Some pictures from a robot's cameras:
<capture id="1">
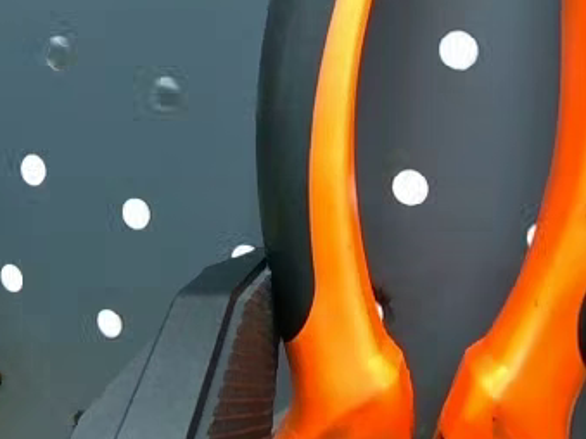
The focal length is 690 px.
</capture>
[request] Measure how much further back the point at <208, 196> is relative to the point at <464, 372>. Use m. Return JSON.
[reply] {"estimate_m": 0.04}
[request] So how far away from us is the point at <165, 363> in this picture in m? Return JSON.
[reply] {"estimate_m": 0.07}
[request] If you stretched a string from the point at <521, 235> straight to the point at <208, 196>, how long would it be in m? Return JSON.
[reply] {"estimate_m": 0.06}
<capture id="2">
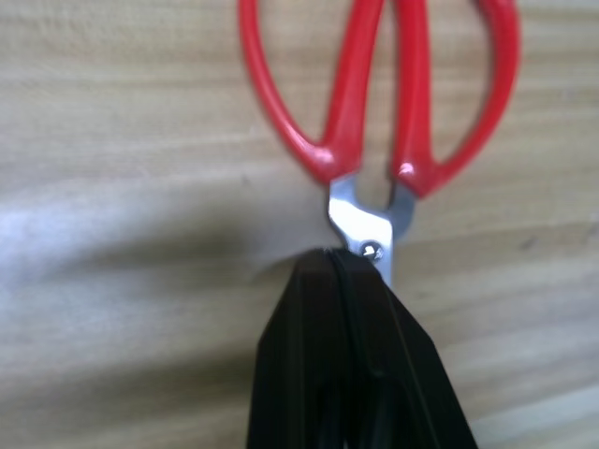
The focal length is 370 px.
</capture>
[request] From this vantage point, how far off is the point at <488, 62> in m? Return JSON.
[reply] {"estimate_m": 0.12}
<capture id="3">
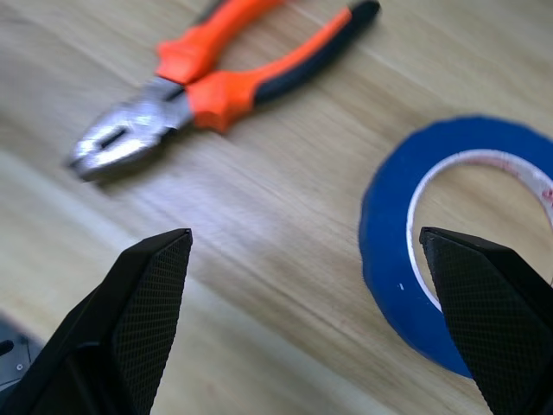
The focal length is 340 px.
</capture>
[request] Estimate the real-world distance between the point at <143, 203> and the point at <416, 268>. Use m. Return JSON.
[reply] {"estimate_m": 0.13}
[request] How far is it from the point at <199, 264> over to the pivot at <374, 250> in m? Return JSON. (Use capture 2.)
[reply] {"estimate_m": 0.05}
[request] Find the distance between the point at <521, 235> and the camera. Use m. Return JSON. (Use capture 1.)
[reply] {"estimate_m": 0.11}
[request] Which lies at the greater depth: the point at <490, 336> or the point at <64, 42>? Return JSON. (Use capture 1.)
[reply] {"estimate": "point at <64, 42>"}
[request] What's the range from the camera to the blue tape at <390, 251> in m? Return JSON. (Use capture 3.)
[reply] {"estimate_m": 0.15}
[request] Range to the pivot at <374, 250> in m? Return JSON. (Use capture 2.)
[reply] {"estimate_m": 0.11}
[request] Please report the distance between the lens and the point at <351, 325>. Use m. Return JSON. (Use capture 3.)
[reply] {"estimate_m": 0.15}
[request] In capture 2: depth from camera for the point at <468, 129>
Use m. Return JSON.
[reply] {"estimate_m": 0.12}
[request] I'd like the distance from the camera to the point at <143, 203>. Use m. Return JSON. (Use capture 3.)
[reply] {"estimate_m": 0.15}
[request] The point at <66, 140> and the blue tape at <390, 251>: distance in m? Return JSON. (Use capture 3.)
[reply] {"estimate_m": 0.16}
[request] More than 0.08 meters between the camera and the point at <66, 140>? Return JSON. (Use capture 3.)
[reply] {"estimate": true}
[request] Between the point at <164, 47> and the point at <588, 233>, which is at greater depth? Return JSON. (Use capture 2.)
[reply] {"estimate": "point at <588, 233>"}
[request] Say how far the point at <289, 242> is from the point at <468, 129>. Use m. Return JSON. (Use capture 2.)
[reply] {"estimate_m": 0.07}
